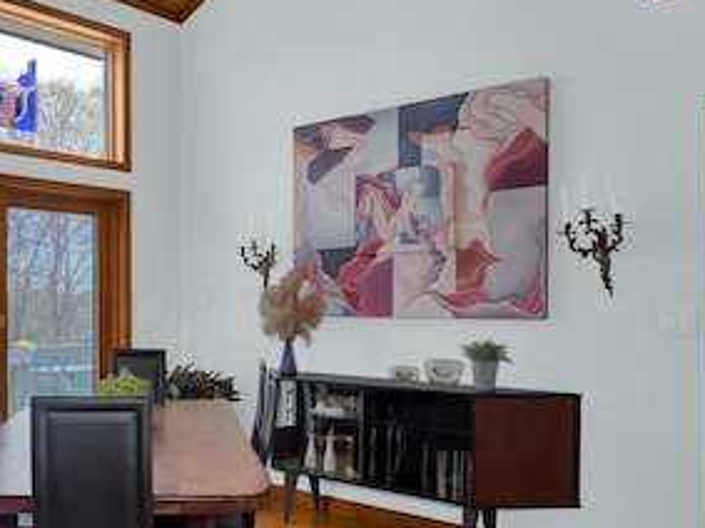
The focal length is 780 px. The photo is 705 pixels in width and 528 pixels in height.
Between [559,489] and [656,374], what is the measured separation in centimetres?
69

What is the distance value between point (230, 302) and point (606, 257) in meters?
2.46

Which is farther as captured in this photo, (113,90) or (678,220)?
(113,90)

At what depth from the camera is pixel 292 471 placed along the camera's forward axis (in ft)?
14.7

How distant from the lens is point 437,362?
4193 mm

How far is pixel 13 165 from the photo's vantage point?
14.9ft

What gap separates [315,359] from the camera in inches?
192

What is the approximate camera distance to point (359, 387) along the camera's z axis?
4331 millimetres

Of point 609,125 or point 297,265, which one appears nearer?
point 609,125

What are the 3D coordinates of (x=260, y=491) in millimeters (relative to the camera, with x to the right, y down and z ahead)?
(-245, 598, 1998)

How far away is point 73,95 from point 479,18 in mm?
2620

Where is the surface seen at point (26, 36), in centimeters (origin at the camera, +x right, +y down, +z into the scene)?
(-211, -148, 481)

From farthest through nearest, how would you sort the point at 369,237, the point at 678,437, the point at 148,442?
the point at 369,237
the point at 678,437
the point at 148,442

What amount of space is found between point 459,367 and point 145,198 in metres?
2.54

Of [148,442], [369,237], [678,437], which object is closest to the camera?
[148,442]

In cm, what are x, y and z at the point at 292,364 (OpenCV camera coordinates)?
(-37, 60, 456)

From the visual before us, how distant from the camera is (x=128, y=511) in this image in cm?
186

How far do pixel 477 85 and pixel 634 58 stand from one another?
0.76 metres

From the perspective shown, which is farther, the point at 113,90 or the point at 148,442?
the point at 113,90

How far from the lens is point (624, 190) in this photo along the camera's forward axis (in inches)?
156

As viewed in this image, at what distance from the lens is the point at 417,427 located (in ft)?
14.2

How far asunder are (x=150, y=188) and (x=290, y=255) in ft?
3.96

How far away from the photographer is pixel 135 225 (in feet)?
17.4
